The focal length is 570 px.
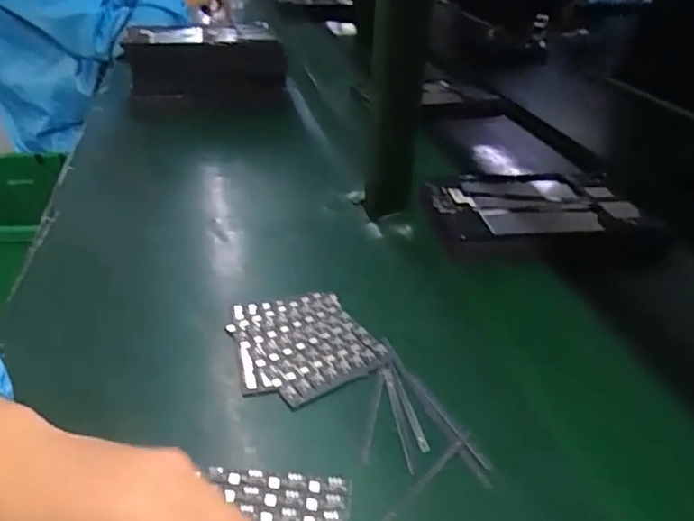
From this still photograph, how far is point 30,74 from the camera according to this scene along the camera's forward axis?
52.64 inches

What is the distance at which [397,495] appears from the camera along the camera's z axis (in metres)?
0.35

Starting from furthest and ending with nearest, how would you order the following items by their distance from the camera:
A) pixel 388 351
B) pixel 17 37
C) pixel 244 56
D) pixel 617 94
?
pixel 17 37 > pixel 617 94 > pixel 244 56 > pixel 388 351

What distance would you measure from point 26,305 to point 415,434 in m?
0.77

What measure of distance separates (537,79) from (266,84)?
58.7 centimetres

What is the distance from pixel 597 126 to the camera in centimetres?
114.5

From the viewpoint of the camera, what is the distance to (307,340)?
0.46 m

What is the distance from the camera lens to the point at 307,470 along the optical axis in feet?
1.18

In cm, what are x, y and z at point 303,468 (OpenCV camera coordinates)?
(-2.8, 13.2, 36.1)

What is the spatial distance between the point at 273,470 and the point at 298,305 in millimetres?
167

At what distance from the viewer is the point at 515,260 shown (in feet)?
1.81

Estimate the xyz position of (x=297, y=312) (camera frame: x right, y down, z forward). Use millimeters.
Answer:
(-42, 45, 491)

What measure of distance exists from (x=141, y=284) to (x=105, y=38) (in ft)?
2.02

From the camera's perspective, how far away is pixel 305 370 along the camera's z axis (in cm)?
43.1

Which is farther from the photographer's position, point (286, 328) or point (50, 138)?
point (50, 138)

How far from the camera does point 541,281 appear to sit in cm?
53.4

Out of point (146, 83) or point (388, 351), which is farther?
point (146, 83)

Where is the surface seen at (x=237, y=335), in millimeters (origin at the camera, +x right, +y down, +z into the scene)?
(-89, 61, 463)

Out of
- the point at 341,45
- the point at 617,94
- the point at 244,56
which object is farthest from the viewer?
the point at 341,45

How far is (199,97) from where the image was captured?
37.50 inches

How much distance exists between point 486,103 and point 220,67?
443mm

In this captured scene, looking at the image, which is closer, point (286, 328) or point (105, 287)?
point (286, 328)

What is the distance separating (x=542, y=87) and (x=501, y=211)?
66.3cm
